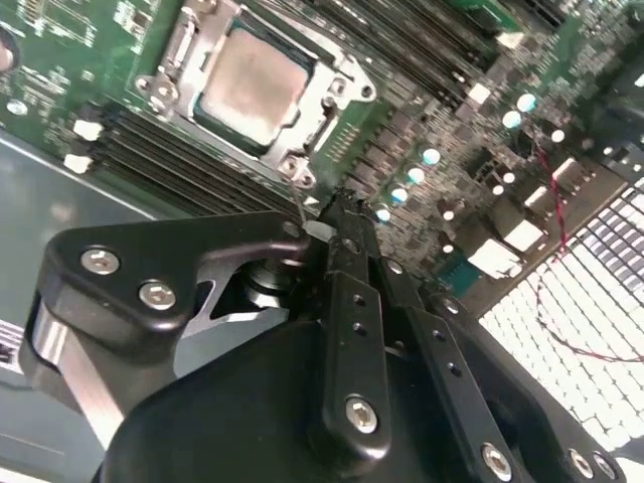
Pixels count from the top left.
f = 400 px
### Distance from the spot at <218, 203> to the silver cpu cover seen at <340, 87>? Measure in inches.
Close to 3.7in.

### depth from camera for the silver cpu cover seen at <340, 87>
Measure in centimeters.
Its depth is about 18.8cm.

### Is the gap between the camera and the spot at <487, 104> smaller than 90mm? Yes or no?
No

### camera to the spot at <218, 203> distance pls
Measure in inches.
Approximately 8.9in.

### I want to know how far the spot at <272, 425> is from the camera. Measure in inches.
It's about 2.4in away.

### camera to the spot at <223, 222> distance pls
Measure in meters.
Close to 0.098m.

